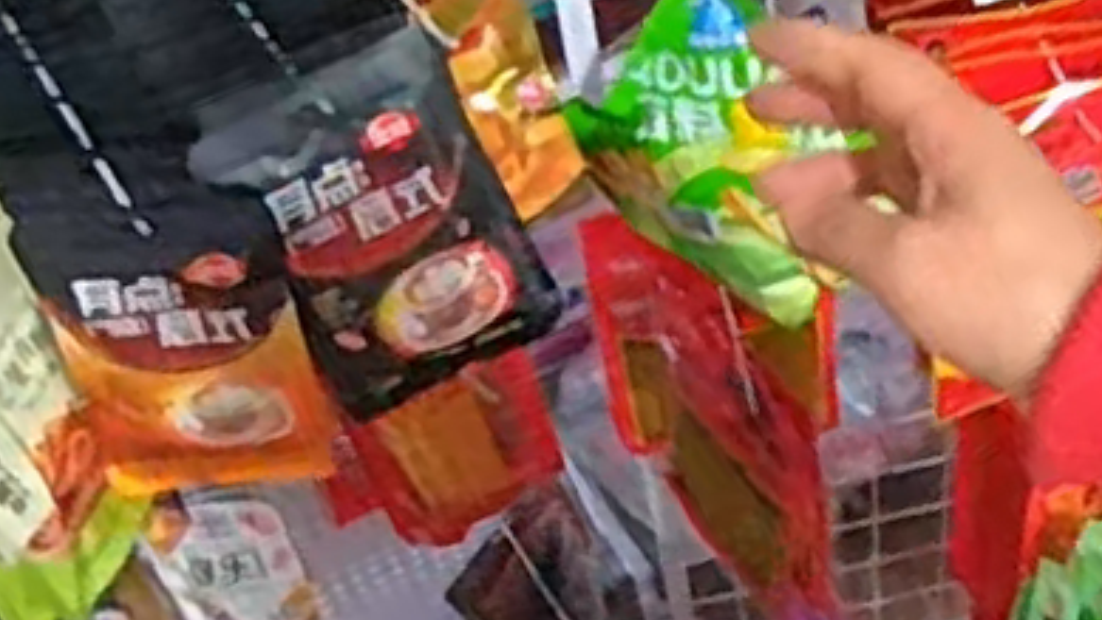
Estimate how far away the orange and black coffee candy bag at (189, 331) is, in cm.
76.2
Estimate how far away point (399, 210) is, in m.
0.73
